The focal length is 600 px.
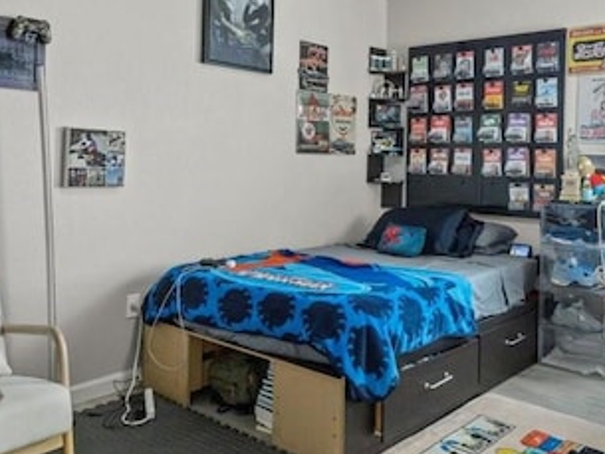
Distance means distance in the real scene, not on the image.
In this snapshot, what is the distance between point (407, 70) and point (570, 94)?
1343mm

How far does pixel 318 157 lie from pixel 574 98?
1.84m

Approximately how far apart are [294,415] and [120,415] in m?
0.94

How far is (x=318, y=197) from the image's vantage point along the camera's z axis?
14.6ft

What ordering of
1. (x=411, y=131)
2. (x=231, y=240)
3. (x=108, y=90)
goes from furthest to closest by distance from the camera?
(x=411, y=131)
(x=231, y=240)
(x=108, y=90)

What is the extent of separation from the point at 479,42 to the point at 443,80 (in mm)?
400

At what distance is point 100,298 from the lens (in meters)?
3.36

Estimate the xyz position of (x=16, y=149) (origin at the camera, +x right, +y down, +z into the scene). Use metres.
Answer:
(-1.34, -0.38, 2.99)

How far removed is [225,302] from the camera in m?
3.00

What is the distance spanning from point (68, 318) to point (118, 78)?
4.14 ft

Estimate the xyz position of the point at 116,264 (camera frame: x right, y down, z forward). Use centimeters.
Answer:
(-98, 18, 340)

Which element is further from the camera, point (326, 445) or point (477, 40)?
point (477, 40)

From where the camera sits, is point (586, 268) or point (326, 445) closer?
point (326, 445)

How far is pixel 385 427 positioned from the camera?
8.87ft

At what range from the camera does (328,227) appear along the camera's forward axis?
14.9 ft

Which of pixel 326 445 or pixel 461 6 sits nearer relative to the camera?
pixel 326 445

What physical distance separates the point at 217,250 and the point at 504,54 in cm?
243

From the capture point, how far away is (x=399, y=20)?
474 cm

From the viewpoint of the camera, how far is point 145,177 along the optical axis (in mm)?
3462

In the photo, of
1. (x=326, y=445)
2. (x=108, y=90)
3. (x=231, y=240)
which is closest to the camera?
(x=326, y=445)

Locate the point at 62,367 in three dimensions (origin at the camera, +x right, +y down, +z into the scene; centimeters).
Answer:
(-90, 52, 248)

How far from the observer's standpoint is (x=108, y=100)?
10.7 ft

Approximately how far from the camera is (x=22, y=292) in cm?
308
